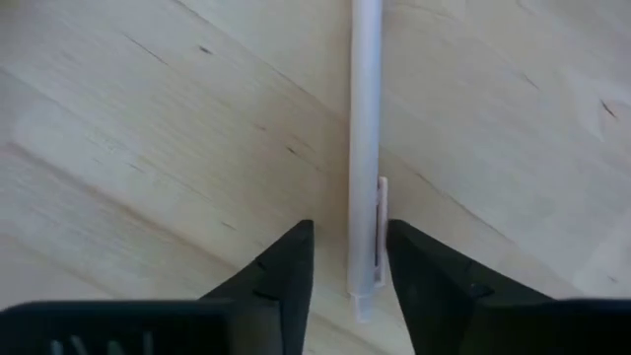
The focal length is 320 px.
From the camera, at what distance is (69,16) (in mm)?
90

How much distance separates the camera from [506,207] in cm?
10.9

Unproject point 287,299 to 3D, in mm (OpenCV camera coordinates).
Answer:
(-7, 26, 71)

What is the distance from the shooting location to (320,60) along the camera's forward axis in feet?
0.318

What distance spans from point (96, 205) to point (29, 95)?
37 mm

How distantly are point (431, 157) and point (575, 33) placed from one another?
60mm

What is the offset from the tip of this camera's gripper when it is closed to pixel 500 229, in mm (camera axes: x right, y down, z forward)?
(53, -2, 1)

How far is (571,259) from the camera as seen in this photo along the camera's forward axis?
11.5 centimetres

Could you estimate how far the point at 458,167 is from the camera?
0.106m

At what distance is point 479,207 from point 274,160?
0.071 m

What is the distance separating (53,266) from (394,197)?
0.113 meters

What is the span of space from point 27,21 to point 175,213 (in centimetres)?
6.8

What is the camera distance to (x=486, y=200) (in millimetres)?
108

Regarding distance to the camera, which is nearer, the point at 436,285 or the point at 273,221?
the point at 436,285

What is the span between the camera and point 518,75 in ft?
0.334

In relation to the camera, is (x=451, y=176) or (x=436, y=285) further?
(x=451, y=176)

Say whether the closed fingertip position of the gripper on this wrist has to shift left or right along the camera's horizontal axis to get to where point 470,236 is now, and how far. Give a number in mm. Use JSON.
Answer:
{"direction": "right", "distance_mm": 43}

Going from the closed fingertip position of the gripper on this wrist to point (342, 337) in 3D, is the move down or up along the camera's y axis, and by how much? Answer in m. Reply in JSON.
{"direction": "down", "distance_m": 0.037}

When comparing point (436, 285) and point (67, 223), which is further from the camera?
point (67, 223)

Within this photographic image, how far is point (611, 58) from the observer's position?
0.338ft

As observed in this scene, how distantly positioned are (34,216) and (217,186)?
0.058 m

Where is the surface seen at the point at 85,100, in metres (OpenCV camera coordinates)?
(-0.070, -0.024, 0.094)

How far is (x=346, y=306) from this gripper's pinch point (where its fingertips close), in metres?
0.025

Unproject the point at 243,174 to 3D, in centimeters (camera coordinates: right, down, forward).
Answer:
(-2.4, -0.2, 10.1)

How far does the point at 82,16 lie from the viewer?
0.296ft
